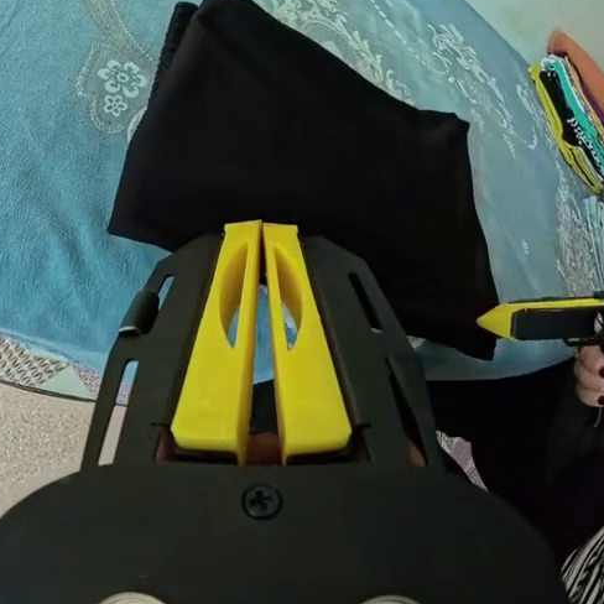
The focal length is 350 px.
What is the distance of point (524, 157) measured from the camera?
78.8 centimetres

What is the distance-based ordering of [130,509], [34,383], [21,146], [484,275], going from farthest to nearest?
[34,383], [484,275], [21,146], [130,509]

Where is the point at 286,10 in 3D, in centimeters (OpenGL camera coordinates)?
(-1.4, 46.2, -43.0)

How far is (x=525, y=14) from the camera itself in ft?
3.112

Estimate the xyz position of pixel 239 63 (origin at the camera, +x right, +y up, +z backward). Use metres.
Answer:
(-0.059, 0.235, -0.289)

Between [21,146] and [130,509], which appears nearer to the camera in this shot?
[130,509]

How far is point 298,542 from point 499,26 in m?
1.742

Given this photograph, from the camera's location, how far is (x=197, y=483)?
5.5 centimetres

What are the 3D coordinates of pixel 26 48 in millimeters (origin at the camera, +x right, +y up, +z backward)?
(-286, 253, -222)

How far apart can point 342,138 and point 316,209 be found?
0.113 meters

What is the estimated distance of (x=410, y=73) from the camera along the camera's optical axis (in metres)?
0.570

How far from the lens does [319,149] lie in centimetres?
35.3

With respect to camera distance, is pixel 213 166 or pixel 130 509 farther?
pixel 213 166

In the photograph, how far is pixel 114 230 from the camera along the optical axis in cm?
22.7

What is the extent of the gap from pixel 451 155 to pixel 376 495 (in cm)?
59.9

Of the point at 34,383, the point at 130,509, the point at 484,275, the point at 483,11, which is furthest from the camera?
the point at 483,11

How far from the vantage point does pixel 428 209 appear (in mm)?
462

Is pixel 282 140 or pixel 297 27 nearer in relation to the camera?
pixel 282 140

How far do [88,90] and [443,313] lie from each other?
485 mm

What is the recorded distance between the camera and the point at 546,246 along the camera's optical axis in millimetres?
739

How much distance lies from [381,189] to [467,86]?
0.578 metres

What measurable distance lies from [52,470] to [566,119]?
211.2 centimetres

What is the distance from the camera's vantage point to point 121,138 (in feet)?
0.903
